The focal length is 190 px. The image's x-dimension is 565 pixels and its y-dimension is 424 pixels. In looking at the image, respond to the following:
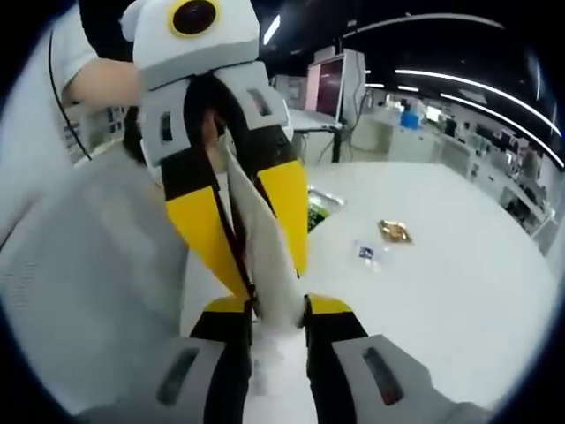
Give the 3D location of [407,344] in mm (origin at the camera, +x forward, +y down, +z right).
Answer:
(139, 154, 151)

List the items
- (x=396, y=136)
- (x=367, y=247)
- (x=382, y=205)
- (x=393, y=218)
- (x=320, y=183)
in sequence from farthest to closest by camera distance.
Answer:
(x=396, y=136) > (x=320, y=183) > (x=382, y=205) > (x=393, y=218) > (x=367, y=247)

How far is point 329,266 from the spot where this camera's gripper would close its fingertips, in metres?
0.142

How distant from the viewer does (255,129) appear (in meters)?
0.085

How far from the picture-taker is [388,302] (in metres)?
0.194

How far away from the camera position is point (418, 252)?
0.260 m

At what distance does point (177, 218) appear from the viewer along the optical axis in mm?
68

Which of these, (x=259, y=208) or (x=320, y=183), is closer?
(x=259, y=208)

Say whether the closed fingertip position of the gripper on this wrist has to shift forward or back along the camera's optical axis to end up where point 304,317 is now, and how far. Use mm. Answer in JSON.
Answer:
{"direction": "back", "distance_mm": 36}

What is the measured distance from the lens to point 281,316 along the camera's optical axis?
84 mm

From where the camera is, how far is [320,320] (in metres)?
0.080

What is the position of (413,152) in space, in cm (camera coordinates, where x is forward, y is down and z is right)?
(199.7, -84.0, 185.7)

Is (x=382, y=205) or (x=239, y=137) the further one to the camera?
(x=382, y=205)

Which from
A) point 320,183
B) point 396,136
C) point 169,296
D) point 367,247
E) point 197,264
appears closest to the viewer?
point 169,296

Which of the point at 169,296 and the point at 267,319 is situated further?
the point at 169,296

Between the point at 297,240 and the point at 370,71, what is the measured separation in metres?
5.555

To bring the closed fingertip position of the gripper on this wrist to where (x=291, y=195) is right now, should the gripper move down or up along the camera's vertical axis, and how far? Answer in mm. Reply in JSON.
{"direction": "up", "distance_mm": 63}

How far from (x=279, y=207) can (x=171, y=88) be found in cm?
10.0

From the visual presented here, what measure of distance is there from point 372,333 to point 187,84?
286 millimetres

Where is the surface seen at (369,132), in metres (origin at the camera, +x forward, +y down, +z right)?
(2.954, -1.488, 1.673)

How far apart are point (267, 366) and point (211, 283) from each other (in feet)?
0.439

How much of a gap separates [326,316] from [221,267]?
57 mm

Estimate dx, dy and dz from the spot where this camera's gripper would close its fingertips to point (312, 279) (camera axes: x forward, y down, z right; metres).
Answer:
(0.109, 0.033, 0.034)

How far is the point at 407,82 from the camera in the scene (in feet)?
9.555

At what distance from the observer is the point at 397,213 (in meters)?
0.359

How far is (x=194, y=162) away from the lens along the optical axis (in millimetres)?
73

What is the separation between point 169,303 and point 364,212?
385 mm
